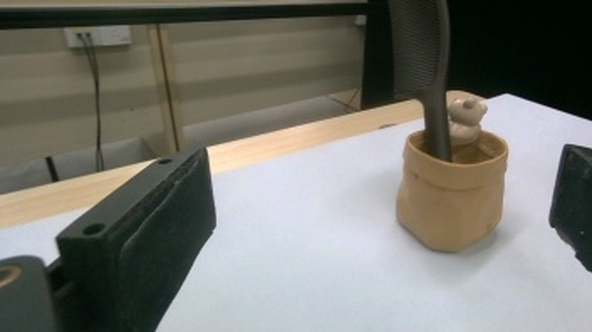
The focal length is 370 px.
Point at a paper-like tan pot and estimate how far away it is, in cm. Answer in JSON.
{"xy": [450, 195], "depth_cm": 24.9}
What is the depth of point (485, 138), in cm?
28.9
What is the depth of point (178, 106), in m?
1.388
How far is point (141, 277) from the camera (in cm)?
6.2
